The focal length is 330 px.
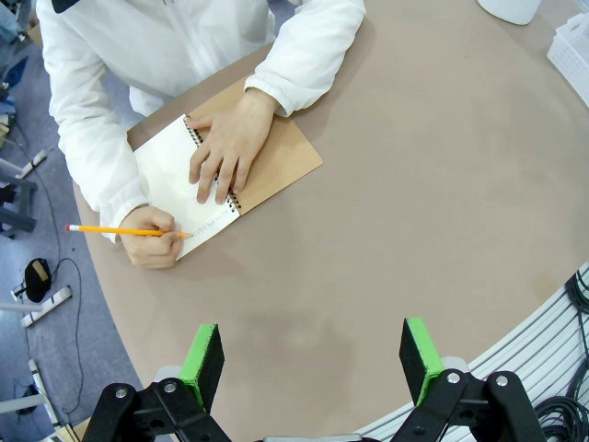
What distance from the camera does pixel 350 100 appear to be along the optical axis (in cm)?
48.1

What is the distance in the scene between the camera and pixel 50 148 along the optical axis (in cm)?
169.1

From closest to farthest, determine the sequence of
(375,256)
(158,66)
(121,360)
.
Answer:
1. (375,256)
2. (158,66)
3. (121,360)

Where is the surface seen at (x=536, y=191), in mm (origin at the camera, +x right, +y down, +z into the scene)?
(366, -50, 409)

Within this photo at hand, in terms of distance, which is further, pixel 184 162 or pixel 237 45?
pixel 237 45

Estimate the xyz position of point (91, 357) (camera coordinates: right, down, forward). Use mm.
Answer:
(-1035, 680, 1400)

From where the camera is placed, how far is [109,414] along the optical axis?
0.241 ft

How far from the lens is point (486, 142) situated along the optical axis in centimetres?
43.5

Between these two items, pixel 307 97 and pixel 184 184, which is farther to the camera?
pixel 184 184

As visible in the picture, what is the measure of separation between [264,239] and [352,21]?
362mm

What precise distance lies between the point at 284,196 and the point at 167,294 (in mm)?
228

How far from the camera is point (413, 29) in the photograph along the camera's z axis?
1.613 ft

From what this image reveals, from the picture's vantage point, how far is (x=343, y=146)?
0.468 m

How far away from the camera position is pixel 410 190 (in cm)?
44.1

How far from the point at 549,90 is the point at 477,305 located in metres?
0.405

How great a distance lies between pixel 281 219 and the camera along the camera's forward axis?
462 mm

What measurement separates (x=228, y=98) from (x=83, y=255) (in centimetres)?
144.8
